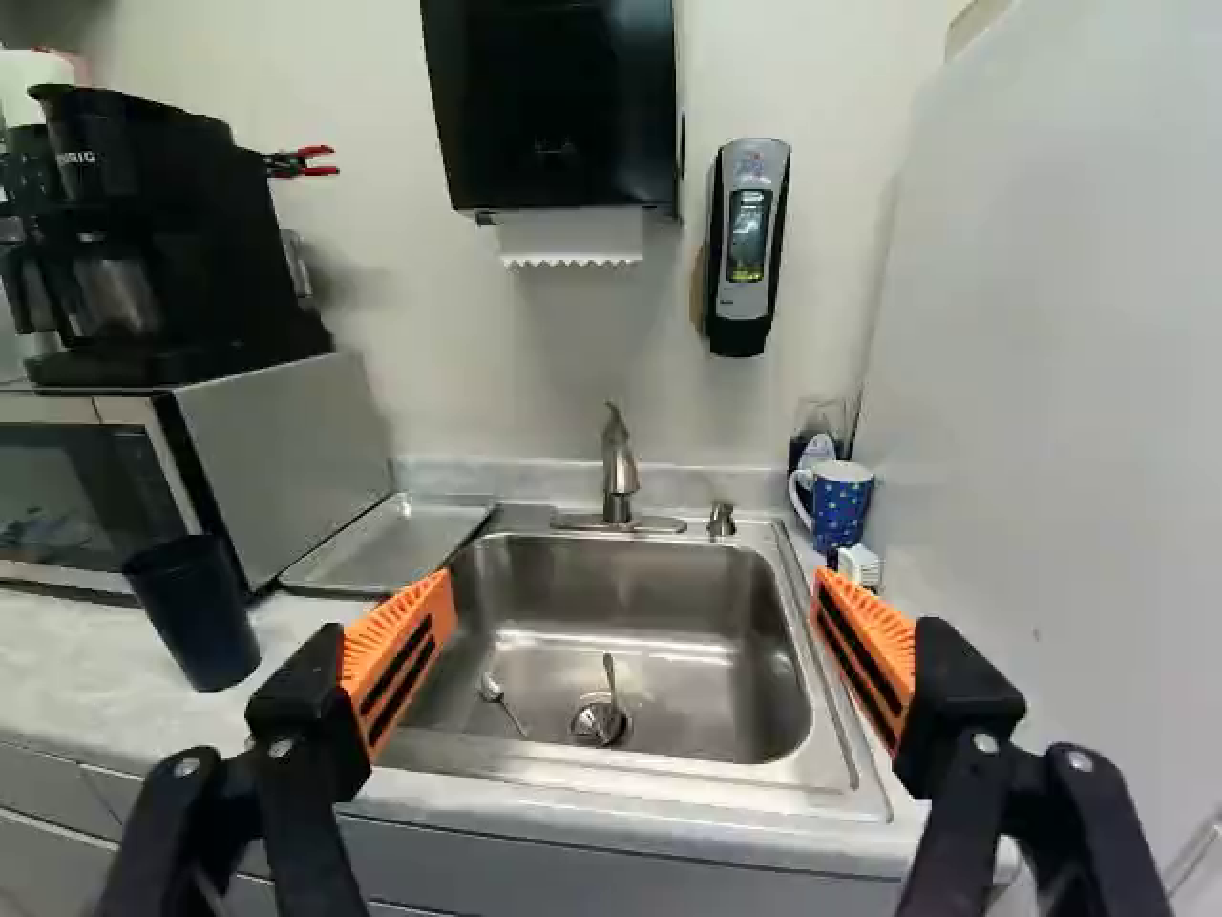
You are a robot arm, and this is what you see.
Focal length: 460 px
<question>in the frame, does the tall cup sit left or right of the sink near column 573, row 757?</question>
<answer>left</answer>
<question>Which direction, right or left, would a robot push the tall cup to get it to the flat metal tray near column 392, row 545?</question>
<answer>right</answer>
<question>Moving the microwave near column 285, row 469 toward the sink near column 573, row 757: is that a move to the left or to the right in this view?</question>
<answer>right</answer>
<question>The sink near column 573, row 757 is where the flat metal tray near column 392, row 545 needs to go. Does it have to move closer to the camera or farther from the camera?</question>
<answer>closer</answer>
